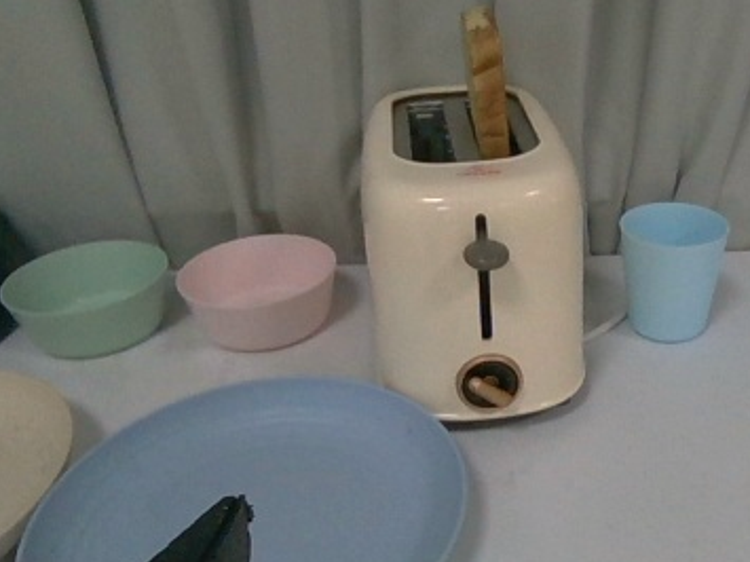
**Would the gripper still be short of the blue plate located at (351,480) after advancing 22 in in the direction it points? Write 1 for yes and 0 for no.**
0

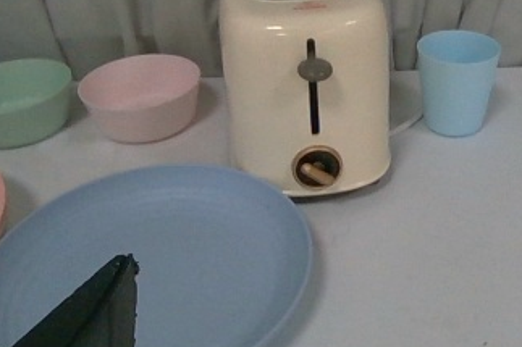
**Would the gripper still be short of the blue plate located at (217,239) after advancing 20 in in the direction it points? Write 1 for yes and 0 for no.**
0

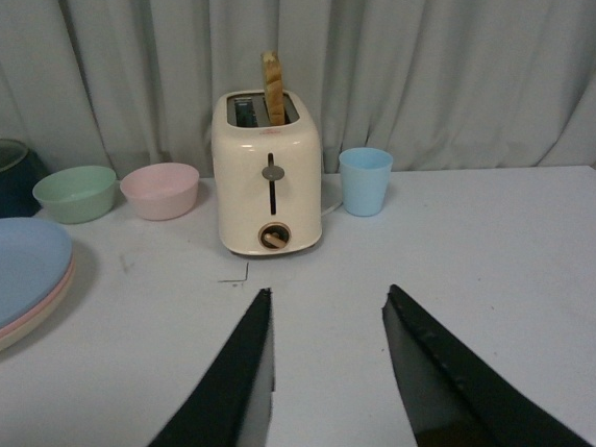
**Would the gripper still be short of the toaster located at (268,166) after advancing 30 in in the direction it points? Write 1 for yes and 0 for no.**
0

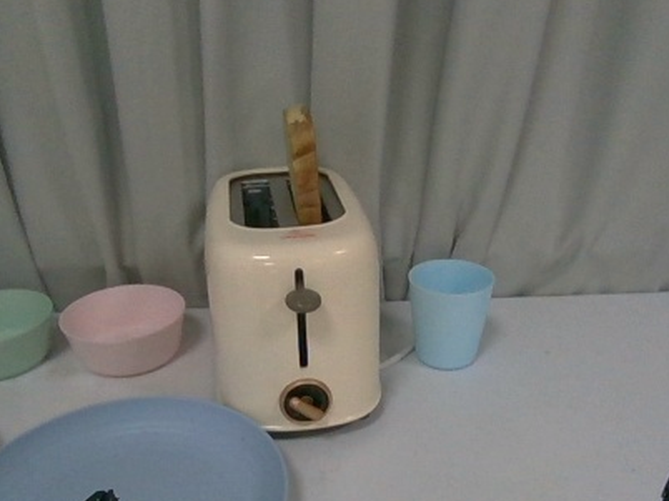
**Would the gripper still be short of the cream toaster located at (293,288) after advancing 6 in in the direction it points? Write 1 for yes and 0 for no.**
1

